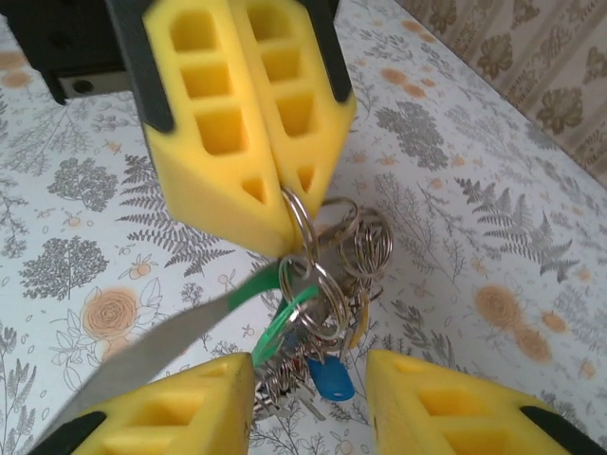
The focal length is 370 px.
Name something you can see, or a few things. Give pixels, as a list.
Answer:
- keyring [301, 221]

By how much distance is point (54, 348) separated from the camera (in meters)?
0.27

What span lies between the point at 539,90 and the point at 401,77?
21.1cm

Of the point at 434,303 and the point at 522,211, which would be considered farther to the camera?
the point at 522,211

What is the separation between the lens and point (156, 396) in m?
0.07

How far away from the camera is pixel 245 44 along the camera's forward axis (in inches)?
3.39

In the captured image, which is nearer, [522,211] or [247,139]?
[247,139]

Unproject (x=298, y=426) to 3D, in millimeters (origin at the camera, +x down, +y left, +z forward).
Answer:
(142, 6, 263)

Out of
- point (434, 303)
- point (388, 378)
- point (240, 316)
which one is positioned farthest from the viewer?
point (434, 303)

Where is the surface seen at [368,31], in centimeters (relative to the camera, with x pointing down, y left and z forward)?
(-33.1, -10.5, 62.3)

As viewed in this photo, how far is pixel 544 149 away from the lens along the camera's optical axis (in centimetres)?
51.1

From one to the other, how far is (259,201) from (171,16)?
45mm

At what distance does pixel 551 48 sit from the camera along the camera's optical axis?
1.727 ft

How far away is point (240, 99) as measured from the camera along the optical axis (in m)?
0.08

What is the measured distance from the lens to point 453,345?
0.32 m

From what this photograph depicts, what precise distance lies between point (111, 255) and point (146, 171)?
3.94 inches

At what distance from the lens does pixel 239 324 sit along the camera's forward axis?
11.75 inches

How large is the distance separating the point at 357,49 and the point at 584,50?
31.0 cm
